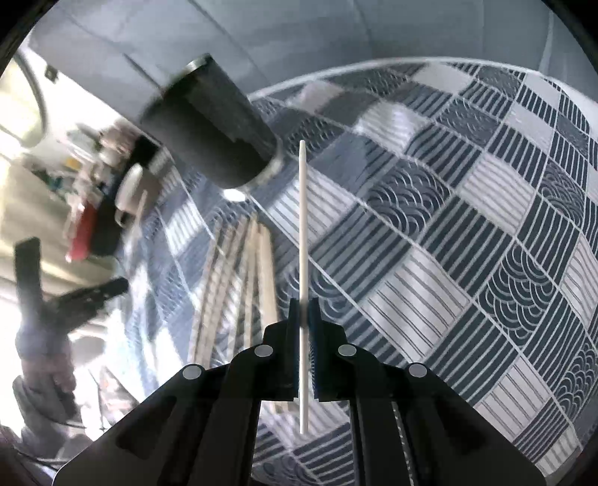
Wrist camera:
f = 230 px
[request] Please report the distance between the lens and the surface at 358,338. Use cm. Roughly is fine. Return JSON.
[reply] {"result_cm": 18}
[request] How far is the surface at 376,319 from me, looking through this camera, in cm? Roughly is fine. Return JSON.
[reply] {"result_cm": 18}
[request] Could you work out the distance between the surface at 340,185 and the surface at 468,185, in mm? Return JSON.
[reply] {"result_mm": 139}
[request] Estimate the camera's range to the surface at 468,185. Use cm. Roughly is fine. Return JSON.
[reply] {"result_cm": 18}
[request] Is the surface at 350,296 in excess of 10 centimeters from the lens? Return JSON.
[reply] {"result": true}
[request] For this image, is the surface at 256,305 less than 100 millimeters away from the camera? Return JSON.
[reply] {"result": false}
